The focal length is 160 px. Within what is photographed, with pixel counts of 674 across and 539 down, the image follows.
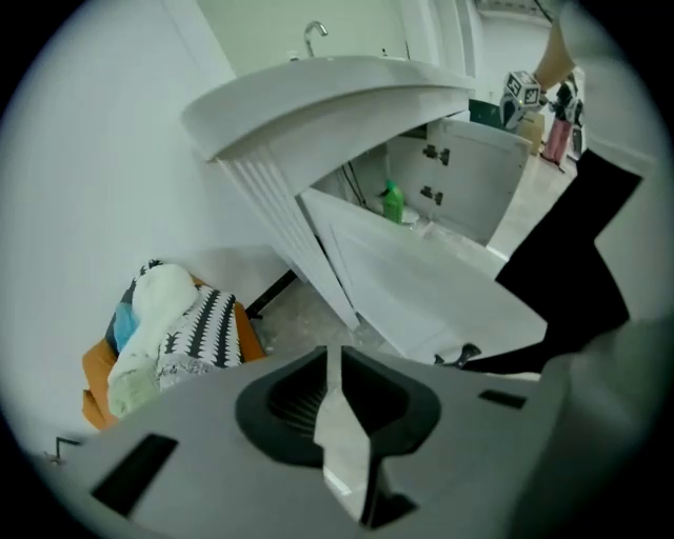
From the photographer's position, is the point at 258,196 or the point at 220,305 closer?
the point at 258,196

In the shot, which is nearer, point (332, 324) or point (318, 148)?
point (318, 148)

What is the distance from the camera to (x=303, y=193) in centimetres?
21.2

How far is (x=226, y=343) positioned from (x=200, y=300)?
0.161m

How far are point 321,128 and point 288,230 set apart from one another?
0.476 ft

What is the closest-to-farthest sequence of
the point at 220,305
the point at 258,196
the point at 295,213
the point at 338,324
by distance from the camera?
the point at 258,196 < the point at 295,213 < the point at 220,305 < the point at 338,324

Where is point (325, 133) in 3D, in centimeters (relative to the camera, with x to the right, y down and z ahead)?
(-1.2, -18.2, 17.1)

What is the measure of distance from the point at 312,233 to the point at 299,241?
0.026 meters

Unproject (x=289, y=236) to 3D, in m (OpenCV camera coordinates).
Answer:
(-0.069, -0.051, 0.230)

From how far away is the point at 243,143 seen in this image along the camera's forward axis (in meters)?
0.115

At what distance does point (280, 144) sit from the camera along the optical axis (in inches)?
5.84

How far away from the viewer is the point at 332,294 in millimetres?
398

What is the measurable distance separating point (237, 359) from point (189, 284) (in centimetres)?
27.2

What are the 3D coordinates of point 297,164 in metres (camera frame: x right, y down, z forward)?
(-0.048, -0.135, 0.178)

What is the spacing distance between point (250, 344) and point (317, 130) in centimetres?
67.4

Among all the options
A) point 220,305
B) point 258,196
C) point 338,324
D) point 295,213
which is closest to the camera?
point 258,196

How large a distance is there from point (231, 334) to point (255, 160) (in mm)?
461

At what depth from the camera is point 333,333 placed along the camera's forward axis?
2.379ft

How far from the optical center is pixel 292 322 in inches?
31.65

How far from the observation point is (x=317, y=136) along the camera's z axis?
6.63 inches

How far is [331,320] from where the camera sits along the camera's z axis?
2.506 feet

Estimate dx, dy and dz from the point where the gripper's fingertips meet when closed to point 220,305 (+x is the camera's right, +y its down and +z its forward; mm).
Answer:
(-386, 64, 342)

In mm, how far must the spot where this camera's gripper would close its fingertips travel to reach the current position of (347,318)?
473

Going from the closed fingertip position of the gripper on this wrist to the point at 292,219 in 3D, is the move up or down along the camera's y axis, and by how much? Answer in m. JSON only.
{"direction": "up", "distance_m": 0.127}

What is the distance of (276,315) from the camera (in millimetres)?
849
